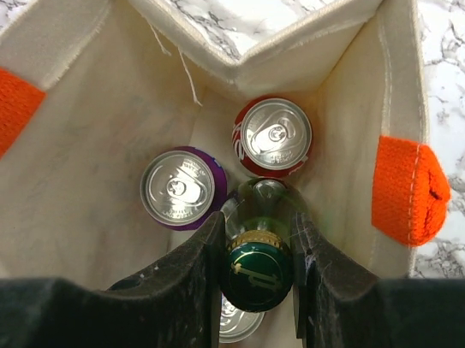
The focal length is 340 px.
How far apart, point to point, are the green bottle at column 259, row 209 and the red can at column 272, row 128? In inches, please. Approximately 3.6in
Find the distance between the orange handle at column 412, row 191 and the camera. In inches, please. Approximately 4.6in
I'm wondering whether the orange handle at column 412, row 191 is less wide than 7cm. Yes
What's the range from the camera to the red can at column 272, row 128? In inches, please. Approximately 10.0in
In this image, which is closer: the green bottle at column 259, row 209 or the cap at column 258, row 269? The cap
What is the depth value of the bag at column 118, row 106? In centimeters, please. Approximately 20.1cm
